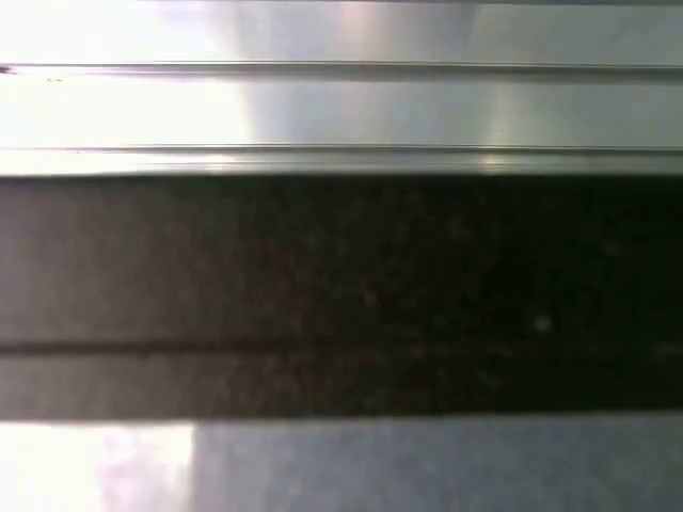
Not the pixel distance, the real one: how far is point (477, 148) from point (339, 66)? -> Point (477, 148) and point (339, 66) sit about 7.6 cm from each other.
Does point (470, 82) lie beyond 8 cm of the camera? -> Yes
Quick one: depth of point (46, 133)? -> The camera is separated from point (46, 133) by 19.8 cm.
